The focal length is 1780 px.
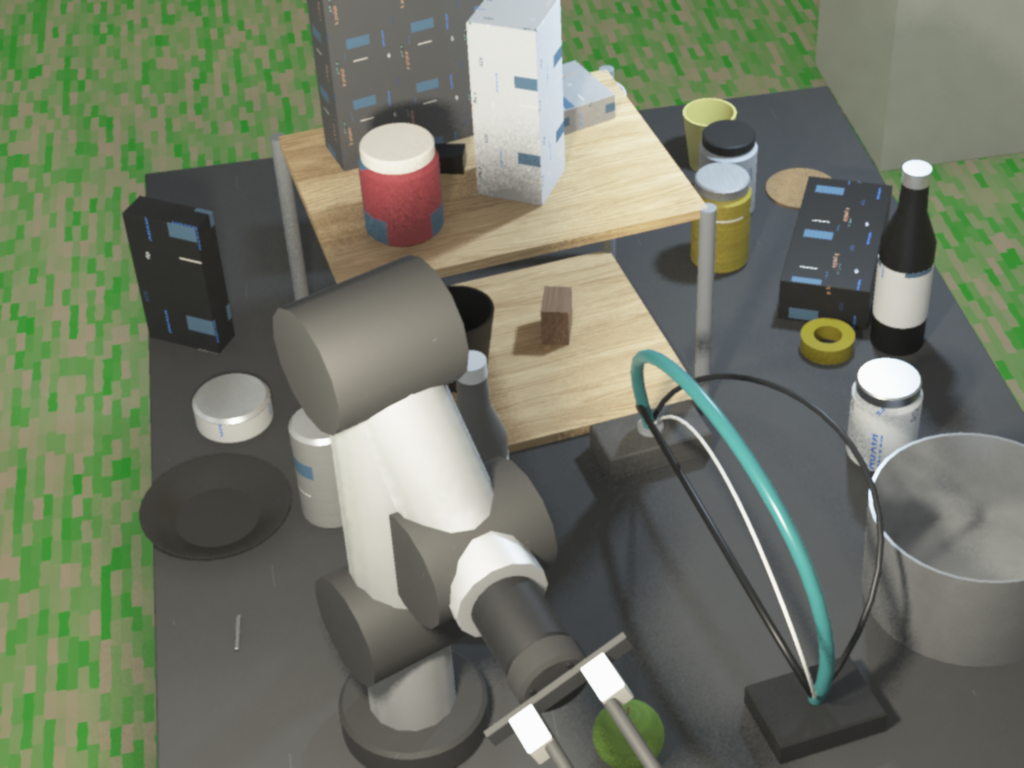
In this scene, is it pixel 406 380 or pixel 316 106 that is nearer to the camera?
pixel 406 380

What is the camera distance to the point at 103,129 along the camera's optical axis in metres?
4.145

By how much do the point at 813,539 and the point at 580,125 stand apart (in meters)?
0.502

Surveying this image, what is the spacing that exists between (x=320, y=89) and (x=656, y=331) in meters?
0.477

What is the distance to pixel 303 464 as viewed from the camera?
5.817 ft

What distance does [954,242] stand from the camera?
11.999 ft

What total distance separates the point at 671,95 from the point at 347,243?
8.209ft

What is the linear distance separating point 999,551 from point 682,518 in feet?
1.030

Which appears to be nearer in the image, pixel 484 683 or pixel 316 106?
pixel 484 683

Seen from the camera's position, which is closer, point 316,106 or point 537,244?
point 537,244

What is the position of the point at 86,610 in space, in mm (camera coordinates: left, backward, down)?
(711, -2974, 379)

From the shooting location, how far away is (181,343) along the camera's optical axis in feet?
6.785

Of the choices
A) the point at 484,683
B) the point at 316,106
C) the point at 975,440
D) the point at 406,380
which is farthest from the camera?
the point at 316,106

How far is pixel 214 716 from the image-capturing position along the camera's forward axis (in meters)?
1.644

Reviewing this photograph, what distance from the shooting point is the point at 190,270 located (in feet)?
6.510

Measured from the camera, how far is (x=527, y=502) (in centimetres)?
141.4

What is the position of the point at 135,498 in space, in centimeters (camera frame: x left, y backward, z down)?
(67.2, -317.8, 20.4)

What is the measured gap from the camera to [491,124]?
1756 mm

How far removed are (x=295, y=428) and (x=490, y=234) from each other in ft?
0.894

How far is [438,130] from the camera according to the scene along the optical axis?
188.1 cm

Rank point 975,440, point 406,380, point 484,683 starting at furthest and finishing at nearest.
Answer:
point 975,440, point 484,683, point 406,380

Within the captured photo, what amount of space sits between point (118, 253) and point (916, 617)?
2.488 m

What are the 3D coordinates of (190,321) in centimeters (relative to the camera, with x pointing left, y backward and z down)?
(36.8, -203.8, -7.2)
